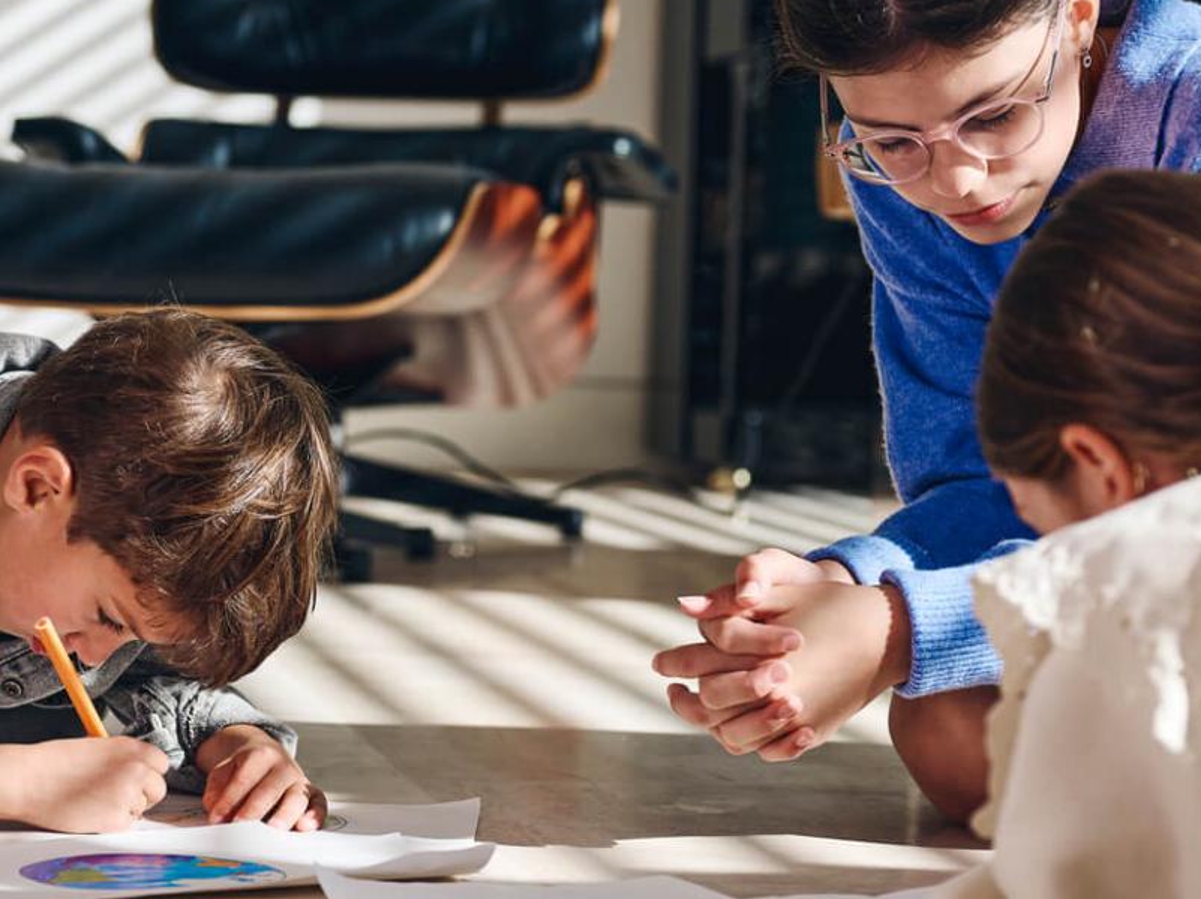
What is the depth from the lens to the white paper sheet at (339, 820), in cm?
143.3
